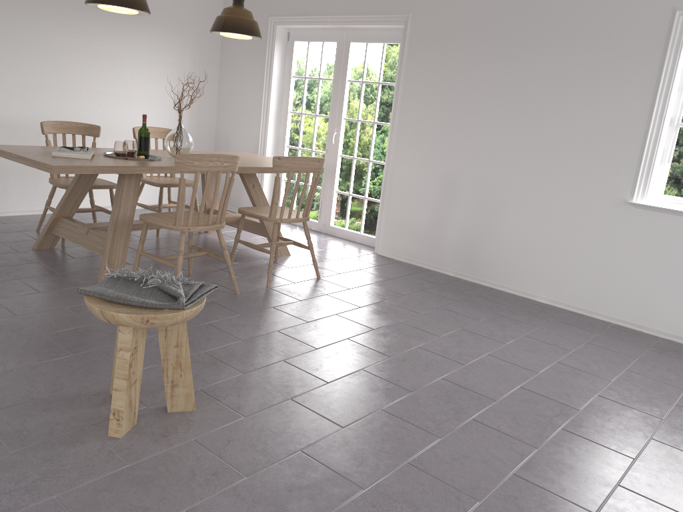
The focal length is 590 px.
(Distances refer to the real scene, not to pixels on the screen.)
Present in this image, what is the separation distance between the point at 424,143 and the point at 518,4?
4.13 ft

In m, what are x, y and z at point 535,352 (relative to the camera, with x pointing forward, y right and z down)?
(3.44, 1.13, 0.56)

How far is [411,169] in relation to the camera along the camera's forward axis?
16.8 feet

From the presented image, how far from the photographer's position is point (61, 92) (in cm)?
536

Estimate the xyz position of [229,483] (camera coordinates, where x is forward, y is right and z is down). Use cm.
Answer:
(194, -37, 75)

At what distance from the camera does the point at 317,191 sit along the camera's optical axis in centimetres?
613

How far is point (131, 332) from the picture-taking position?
209 cm

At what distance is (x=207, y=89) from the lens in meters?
6.54

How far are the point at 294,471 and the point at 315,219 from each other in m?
4.30

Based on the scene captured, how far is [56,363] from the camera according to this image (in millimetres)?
2631

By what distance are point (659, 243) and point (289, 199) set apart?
369cm

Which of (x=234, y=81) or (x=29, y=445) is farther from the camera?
(x=234, y=81)

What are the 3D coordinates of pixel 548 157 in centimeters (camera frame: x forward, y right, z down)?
(434, 152, -73)

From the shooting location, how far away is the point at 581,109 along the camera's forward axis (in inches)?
164

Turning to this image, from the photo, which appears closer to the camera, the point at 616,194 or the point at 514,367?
the point at 514,367

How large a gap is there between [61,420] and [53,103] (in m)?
4.02

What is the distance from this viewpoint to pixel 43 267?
155 inches

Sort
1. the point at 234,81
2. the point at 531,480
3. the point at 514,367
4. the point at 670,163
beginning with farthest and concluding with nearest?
the point at 234,81
the point at 670,163
the point at 514,367
the point at 531,480

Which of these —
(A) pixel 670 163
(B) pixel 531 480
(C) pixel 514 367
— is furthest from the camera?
(A) pixel 670 163

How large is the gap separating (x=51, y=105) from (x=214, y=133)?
1.84m

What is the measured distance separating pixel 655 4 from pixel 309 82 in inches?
128

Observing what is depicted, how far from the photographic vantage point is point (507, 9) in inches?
174
